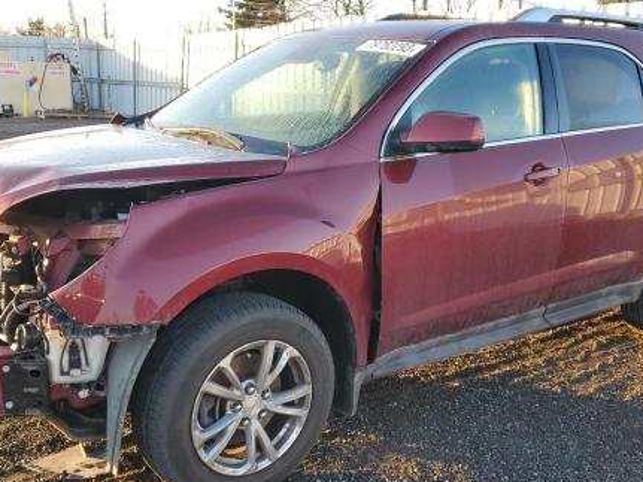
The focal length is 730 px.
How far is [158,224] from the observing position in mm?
2671

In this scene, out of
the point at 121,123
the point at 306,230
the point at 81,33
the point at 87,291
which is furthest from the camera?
the point at 81,33

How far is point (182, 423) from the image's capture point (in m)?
2.78

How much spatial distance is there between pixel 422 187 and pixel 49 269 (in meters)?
1.64

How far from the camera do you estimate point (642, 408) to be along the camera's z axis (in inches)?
161

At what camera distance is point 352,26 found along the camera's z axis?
4214 mm

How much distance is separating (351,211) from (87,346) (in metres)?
1.22

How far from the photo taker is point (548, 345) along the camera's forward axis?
5.00 m

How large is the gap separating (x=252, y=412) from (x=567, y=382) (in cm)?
225

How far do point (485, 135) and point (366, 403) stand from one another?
5.12 feet

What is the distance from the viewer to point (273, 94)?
12.6ft

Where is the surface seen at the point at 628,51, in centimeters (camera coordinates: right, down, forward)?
(188, -116, 457)

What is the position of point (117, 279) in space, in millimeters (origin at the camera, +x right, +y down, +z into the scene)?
(-718, 137, 2574)

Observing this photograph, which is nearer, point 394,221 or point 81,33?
point 394,221

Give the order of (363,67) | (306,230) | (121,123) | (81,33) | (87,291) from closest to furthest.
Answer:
(87,291) < (306,230) < (363,67) < (121,123) < (81,33)

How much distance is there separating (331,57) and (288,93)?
0.98 ft

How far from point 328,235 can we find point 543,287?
158 cm

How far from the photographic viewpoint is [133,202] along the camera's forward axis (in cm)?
280

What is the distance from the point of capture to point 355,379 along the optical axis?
335cm

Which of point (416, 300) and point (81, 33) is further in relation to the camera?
point (81, 33)

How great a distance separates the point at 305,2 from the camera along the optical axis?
37221mm

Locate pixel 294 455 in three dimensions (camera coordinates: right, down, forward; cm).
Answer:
(-12, 94, 314)

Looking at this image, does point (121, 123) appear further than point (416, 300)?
Yes
